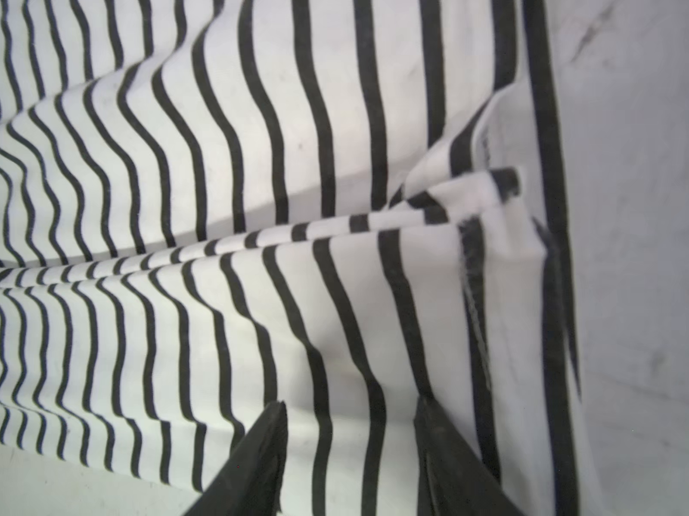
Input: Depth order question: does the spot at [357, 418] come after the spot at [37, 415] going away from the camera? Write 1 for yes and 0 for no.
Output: 0
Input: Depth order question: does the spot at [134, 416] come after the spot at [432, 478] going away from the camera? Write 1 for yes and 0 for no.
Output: 1
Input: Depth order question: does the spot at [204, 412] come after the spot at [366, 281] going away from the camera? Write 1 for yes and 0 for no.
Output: 1
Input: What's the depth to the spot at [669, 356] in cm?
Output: The spot at [669, 356] is at a depth of 7.5 cm.
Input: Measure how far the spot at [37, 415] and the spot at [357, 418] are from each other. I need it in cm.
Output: The estimated distance from the spot at [357, 418] to the spot at [37, 415] is 19.3 cm.
